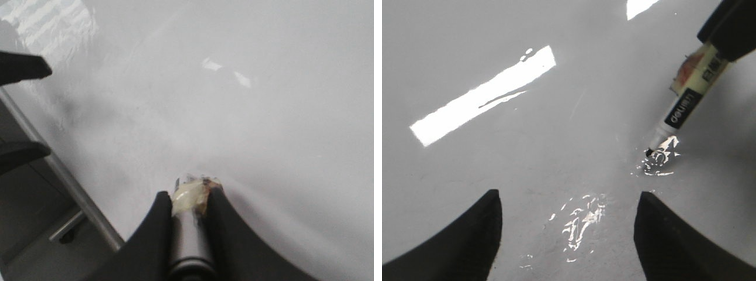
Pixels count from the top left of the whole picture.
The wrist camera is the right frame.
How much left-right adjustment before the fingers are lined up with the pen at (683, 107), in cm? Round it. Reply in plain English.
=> To line the gripper up with the pen at (683, 107), it needs to move 8 centimeters to the right.
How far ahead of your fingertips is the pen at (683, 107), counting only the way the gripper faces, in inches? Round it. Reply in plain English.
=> Only counting the approach direction, the pen at (683, 107) is forward of the fingertip plane by 4 inches.
